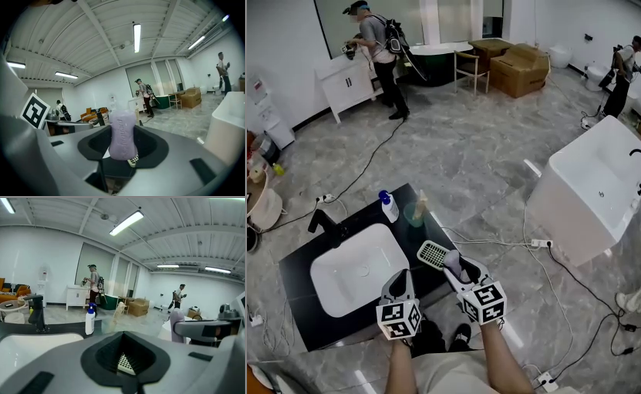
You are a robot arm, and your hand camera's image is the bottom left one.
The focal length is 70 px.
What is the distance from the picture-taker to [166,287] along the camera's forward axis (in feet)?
13.922

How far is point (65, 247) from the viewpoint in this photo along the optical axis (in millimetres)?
1901

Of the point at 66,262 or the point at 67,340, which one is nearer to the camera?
the point at 67,340

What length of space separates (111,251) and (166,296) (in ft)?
13.163

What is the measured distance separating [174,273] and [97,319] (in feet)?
14.821

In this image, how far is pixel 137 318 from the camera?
2570 mm

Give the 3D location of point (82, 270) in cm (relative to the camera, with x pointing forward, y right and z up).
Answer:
(256.7, -155.6, 99.2)

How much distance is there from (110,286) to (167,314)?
3469 mm

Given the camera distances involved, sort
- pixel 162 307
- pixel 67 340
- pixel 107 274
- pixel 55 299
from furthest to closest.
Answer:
pixel 162 307 > pixel 107 274 > pixel 55 299 > pixel 67 340

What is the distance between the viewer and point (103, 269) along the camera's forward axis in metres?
3.139

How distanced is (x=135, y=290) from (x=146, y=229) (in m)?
3.352

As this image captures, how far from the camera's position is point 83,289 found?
7.303ft

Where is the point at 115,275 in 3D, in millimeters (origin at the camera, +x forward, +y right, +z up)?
(3442, -327, 964)

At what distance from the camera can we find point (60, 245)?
1.769 meters

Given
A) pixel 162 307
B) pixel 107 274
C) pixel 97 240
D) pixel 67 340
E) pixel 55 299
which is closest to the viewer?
pixel 67 340

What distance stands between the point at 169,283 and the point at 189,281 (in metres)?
1.187

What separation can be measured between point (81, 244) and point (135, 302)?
3149mm

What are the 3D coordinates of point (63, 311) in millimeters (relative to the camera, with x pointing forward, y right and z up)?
(1875, -1794, -465)

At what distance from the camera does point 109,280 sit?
11.211 ft

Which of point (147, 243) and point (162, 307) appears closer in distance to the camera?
point (147, 243)

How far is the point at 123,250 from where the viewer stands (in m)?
2.973

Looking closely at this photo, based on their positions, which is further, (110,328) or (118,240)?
(118,240)

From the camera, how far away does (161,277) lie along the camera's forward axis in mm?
4497
